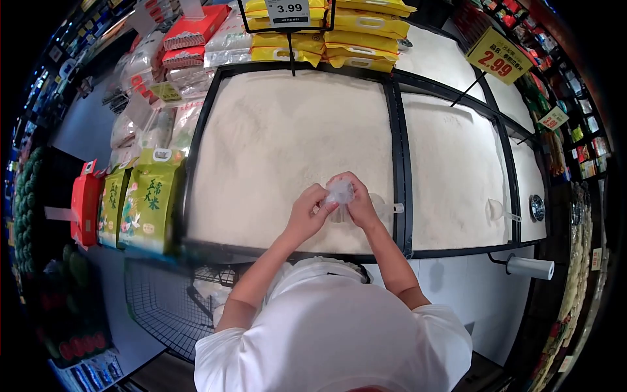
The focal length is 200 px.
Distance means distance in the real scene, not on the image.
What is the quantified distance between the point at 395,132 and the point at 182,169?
816mm

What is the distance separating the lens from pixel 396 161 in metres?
0.670

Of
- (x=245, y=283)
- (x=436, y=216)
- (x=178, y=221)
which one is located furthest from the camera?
(x=436, y=216)

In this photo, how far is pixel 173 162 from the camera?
631mm

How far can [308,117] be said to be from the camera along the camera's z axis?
27.80 inches

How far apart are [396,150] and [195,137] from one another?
2.539 feet

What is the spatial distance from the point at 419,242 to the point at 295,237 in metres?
0.577

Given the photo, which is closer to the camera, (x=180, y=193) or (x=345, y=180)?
(x=345, y=180)

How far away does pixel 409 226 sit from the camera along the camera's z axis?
63.4cm

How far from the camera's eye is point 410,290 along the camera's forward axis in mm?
394

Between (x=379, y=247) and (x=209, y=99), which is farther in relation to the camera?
(x=209, y=99)

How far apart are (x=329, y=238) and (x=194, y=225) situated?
48.4 centimetres

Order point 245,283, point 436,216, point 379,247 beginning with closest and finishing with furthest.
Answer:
1. point 245,283
2. point 379,247
3. point 436,216

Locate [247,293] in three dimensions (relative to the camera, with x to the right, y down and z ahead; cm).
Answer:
(-13.3, 18.6, 37.0)

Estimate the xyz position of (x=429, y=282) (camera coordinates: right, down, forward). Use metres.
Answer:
(1.024, 0.689, 1.445)

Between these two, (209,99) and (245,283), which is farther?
(209,99)

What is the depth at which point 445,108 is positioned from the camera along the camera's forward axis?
778mm

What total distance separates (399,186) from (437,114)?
1.560 ft

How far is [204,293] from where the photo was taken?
3.204 feet

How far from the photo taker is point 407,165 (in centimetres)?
66.8

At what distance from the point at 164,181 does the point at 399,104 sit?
0.962 meters

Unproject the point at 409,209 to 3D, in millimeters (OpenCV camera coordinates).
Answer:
(339, 19, 641)

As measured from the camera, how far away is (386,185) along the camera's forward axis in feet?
2.287
